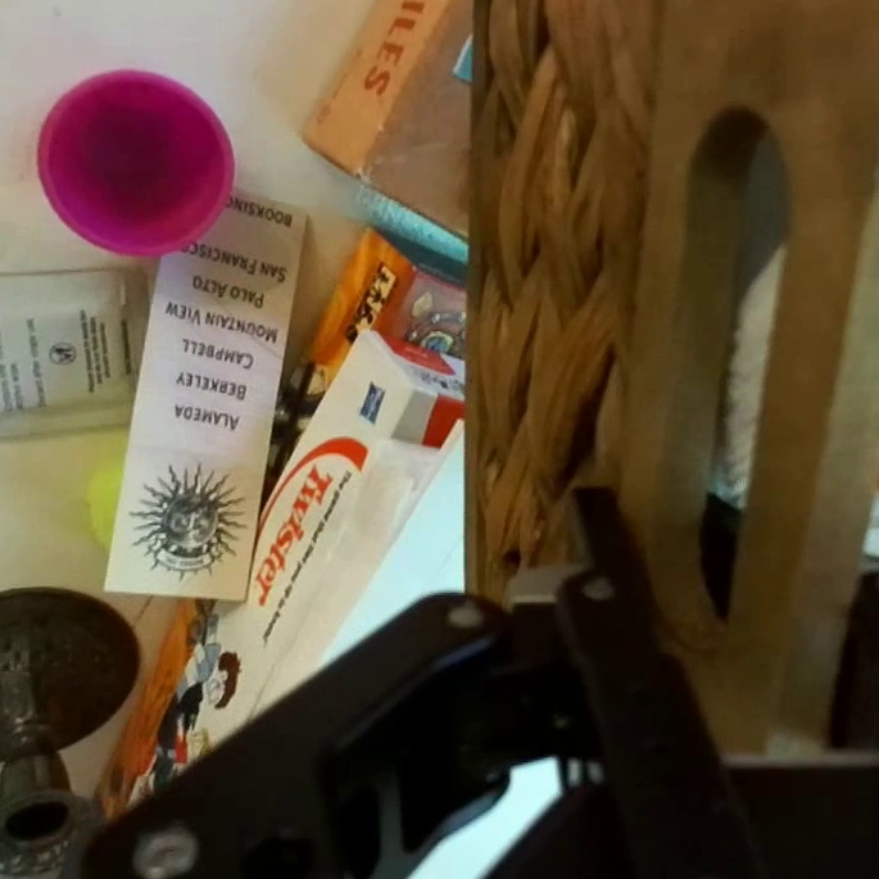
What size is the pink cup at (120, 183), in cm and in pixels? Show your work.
Physical size: about 5.9 cm
Edges: (84, 238), (185, 87)
Apparent size = sqrt((185 - 84)^2 + (238 - 87)^2) = 182 px
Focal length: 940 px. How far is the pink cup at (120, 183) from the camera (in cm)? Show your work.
Distance from the camera = focal length * physical size / apparent size = 940 * 5.9 / 182 = 30.5 cm
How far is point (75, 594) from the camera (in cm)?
40.3
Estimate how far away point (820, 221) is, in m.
0.096
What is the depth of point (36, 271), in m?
0.335
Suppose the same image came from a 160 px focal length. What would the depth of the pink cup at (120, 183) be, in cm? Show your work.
Distance from the camera = focal length * physical size / apparent size = 160 * 5.9 / 182 = 5.2 cm
